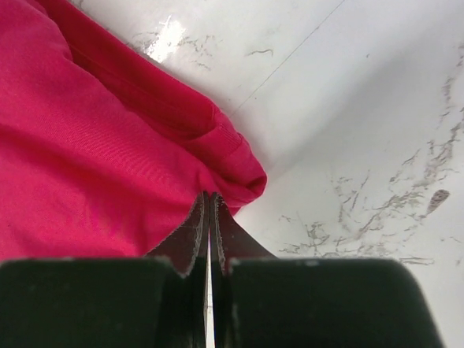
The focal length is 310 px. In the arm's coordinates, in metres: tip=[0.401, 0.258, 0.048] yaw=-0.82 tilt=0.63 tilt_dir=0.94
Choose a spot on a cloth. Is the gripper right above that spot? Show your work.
Cloth: at (92, 153)
Spot straight below the gripper: (214, 191)
Gap right in the picture ≈ -0.062 m
Gap up in the picture ≈ 0.022 m
Picture right, in the arm's axes = (cos(yaw), sin(yaw)) = (cos(-0.82), sin(-0.82)) = (0.682, -0.731)
Picture up, in the arm's axes = (-sin(yaw), cos(yaw)) = (0.731, 0.682)
Move = gap right × picture right + gap up × picture up = -0.062 × (0.682, -0.731) + 0.022 × (0.731, 0.682) = (-0.026, 0.060) m
Target = tip + move = (0.401, 0.258) + (-0.026, 0.060) = (0.375, 0.318) m
Length of the move = √((-0.026)² + 0.060²) = 0.065 m
Lined up (within 0.02 m)? 0.065 ≥ 0.02, so no
